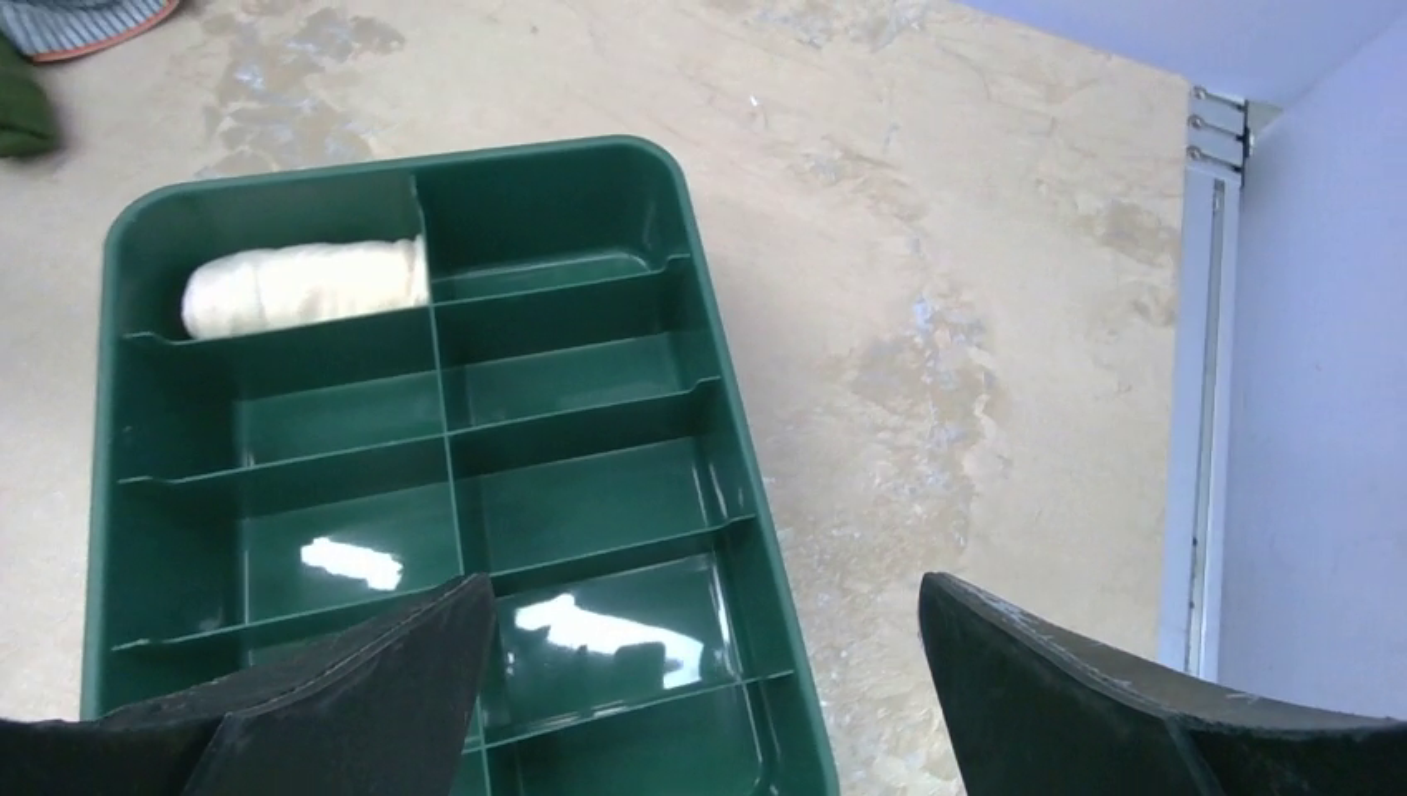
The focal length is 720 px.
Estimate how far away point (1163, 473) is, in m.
0.40
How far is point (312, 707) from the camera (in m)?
0.08
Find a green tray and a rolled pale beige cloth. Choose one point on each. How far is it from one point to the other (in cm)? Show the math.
Green tray: pixel (730, 431), depth ≈ 29.9 cm
Rolled pale beige cloth: pixel (301, 286), depth ≈ 31.2 cm
Difference in the image plane ≈ 19.8 cm
Depth difference = 31.2 − 29.9 = 1.3 cm
Straight-line distance = √(difference in the image plane² + depth difference²) = √(19.8² + 1.3²) = 19.8 cm
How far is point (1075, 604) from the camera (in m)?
0.37
